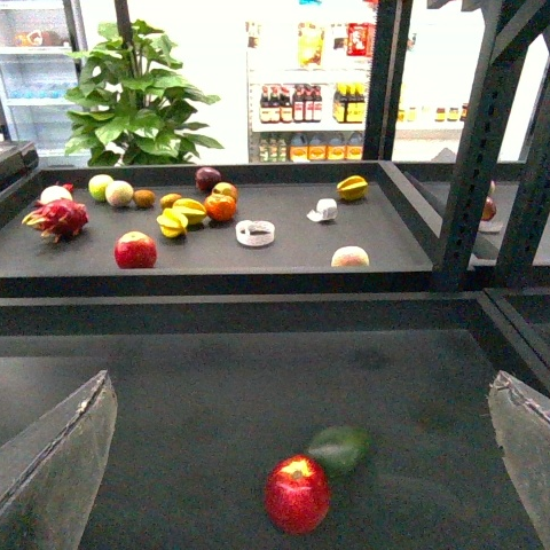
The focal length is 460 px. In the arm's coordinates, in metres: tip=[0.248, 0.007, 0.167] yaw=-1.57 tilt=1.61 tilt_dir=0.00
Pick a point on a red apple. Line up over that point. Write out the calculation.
Red apple: at (297, 494)
Going straight down, the gripper lands: below the picture
Gap right in the picture ≈ 0.027 m
Gap up in the picture ≈ 0.253 m
Picture right, in the arm's axes = (cos(yaw), sin(yaw)) = (cos(-1.57), sin(-1.57)) = (0.001, -1.000)
Picture up, in the arm's axes = (-sin(yaw), cos(yaw)) = (1.000, 0.001)
Move = gap right · picture right + gap up · picture up = 0.027 · (0.001, -1.000) + 0.253 · (1.000, 0.001) = (0.253, -0.027) m
Target = tip + move = (0.248, 0.007) + (0.253, -0.027) = (0.501, -0.020) m
Distance to move = √(0.253² + (-0.027)²) = 0.254 m
Lined up already (within 0.02 m)? 0.254 ≥ 0.02, so no
